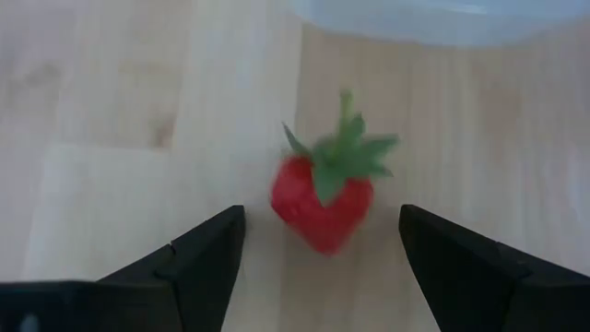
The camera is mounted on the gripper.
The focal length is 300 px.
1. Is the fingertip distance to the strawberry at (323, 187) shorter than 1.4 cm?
no
